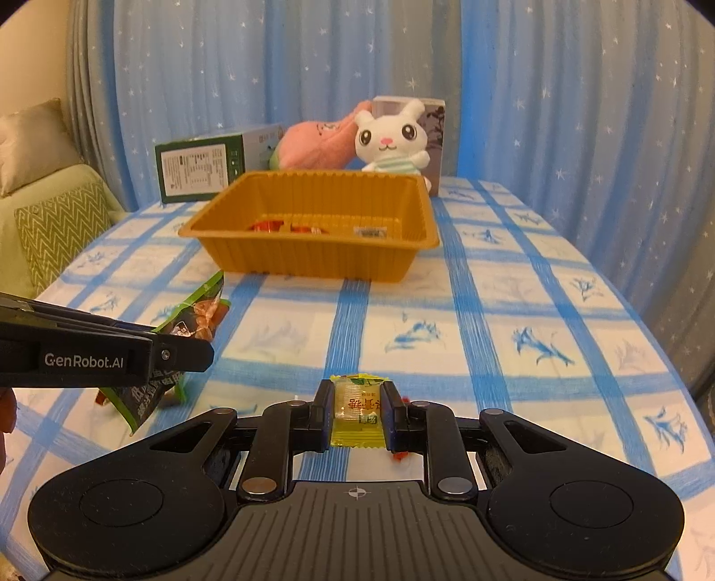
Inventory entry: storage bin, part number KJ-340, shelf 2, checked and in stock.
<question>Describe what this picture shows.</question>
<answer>A black gripper holds a small packet over a table with a patterned cloth, where an open bin, plush toys and boxes sit in front of curtains.</answer>
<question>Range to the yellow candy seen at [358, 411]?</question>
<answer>129 mm</answer>
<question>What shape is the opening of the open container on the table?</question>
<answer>The opening is roughly rectangular with rounded corners.</answer>
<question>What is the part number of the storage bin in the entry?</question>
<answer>KJ-340</answer>
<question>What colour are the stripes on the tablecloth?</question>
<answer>Blue</answer>
